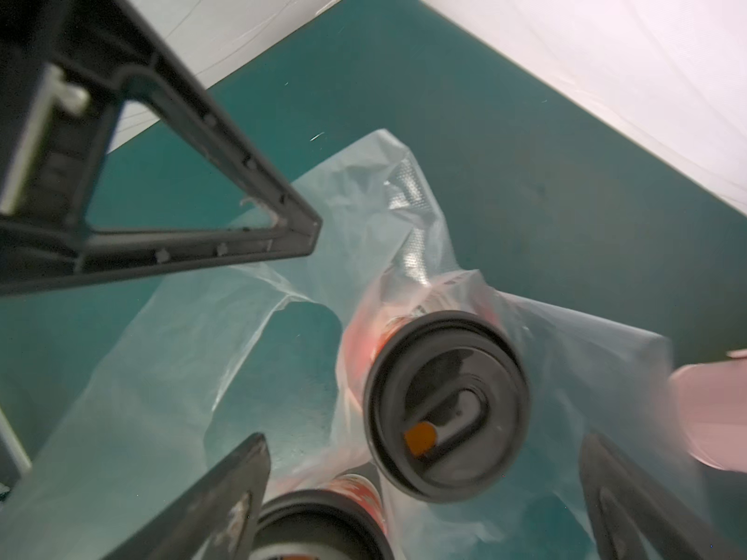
the pink straw bucket seen at (728, 427) left/right of gripper: right
the pink straw bucket seen at (728, 427) forward distance from tips along the gripper's pointing direction: 13 cm
